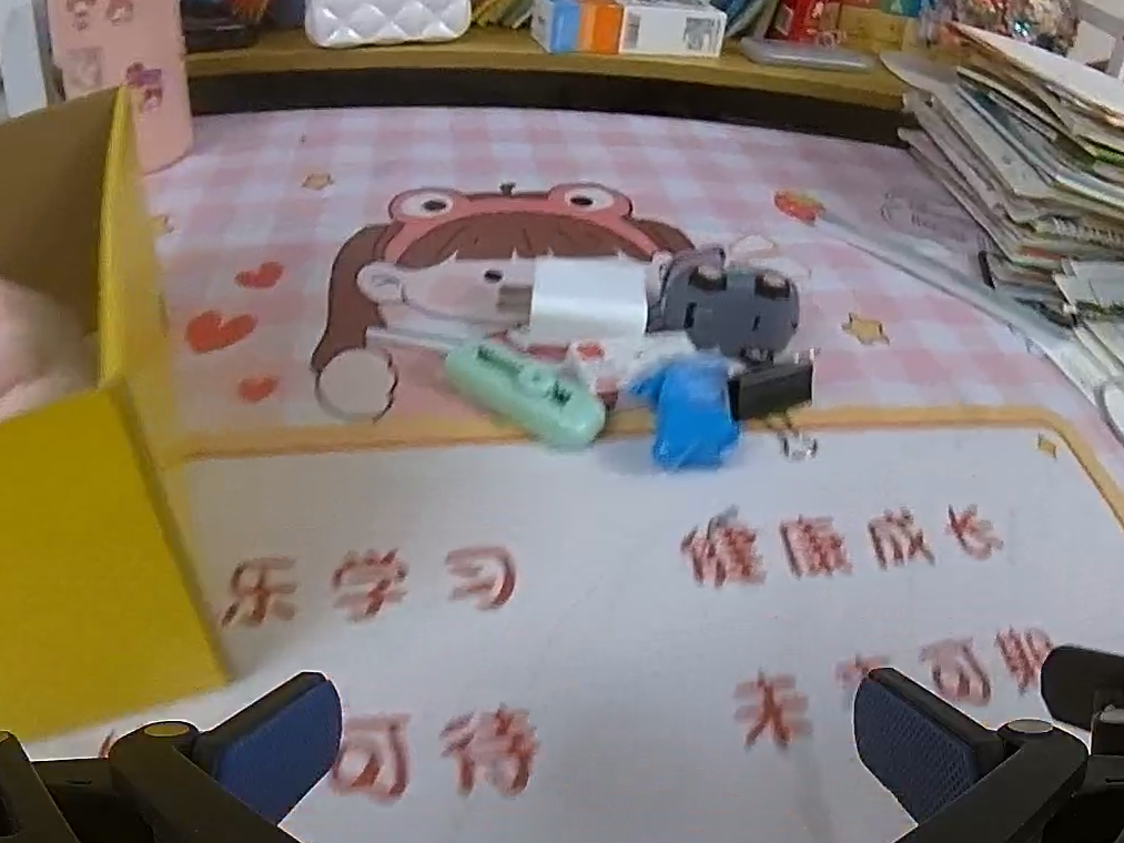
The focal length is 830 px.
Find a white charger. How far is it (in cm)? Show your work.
Location: (588, 300)
Endpoints: (530, 300), (647, 300)
Apparent span = 647 - 530 = 117 px
Actual span ~ 5.2 cm
Depth = focal length * actual span / apparent span = 830 * 5.2 / 117 = 36.9 cm
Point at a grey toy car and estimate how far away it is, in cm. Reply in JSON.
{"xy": [732, 303], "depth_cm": 36.4}
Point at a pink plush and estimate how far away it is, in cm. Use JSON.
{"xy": [6, 353], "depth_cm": 22.2}
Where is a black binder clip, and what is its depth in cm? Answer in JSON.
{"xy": [771, 388], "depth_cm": 34.9}
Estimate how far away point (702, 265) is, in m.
0.36
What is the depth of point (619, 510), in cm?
30.9
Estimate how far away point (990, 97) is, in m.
0.53
